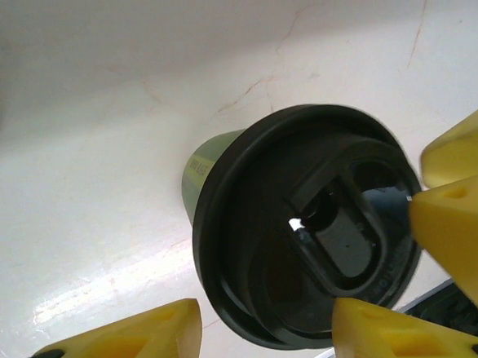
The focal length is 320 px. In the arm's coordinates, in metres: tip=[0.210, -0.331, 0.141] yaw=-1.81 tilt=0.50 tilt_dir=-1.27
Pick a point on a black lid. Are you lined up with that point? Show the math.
Black lid: pixel (305, 245)
Going straight down, the gripper lands at: (266, 314)
Gap right in the image ≈ 0.010 m
Gap up in the image ≈ 0.021 m
Image right, in the arm's axes = (cos(yaw), sin(yaw)) = (cos(-1.81), sin(-1.81)) = (-0.237, -0.972)
Image up, in the arm's axes = (-sin(yaw), cos(yaw)) = (0.972, -0.237)
Move = gap right × image right + gap up × image up = 0.010 × (-0.237, -0.972) + 0.021 × (0.972, -0.237) = (0.018, -0.015) m
Target = tip + move = (0.210, -0.331) + (0.018, -0.015) = (0.228, -0.346) m
Distance to move = √(0.018² + (-0.015)²) = 0.023 m
Lined up (within 0.02 m)? 0.023 ≥ 0.02, so no
